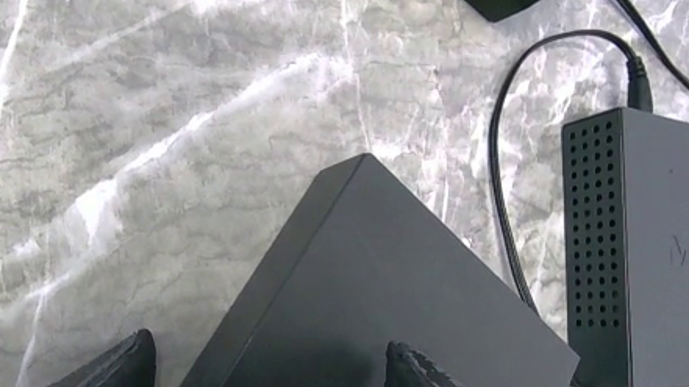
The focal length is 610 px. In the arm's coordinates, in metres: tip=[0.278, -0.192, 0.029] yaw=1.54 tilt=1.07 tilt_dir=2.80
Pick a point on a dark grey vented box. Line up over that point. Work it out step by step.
Dark grey vented box: pixel (685, 245)
Spot straight below the gripper: (268, 352)
Error right in the picture ≈ 0.166 m
Error up in the picture ≈ 0.040 m
Picture right, in the arm's axes = (cos(yaw), sin(yaw)) = (cos(1.54), sin(1.54)) = (0.031, 1.000)
Picture up, in the arm's axes = (-sin(yaw), cos(yaw)) = (-1.000, 0.031)
Move = error right × picture right + error up × picture up = 0.166 × (0.031, 1.000) + 0.040 × (-1.000, 0.031) = (-0.035, 0.167) m
New position = tip + move = (0.278, -0.192) + (-0.035, 0.167) = (0.243, -0.025) m
Length of the move = √((-0.035)² + 0.167²) = 0.171 m
Lined up to begin with (within 0.02 m)? 0.171 ≥ 0.02, so no
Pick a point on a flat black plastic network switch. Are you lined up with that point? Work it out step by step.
Flat black plastic network switch: pixel (349, 276)
Spot straight below the gripper: (268, 352)
Error right in the picture ≈ 0.017 m
Error up in the picture ≈ 0.019 m
Picture right, in the arm's axes = (cos(yaw), sin(yaw)) = (cos(1.54), sin(1.54)) = (0.031, 1.000)
Picture up, in the arm's axes = (-sin(yaw), cos(yaw)) = (-1.000, 0.031)
Move = error right × picture right + error up × picture up = 0.017 × (0.031, 1.000) + 0.019 × (-1.000, 0.031) = (-0.018, 0.018) m
New position = tip + move = (0.278, -0.192) + (-0.018, 0.018) = (0.260, -0.174) m
Length of the move = √((-0.018)² + 0.018²) = 0.025 m
Lined up (within 0.02 m)? 0.025 ≥ 0.02, so no
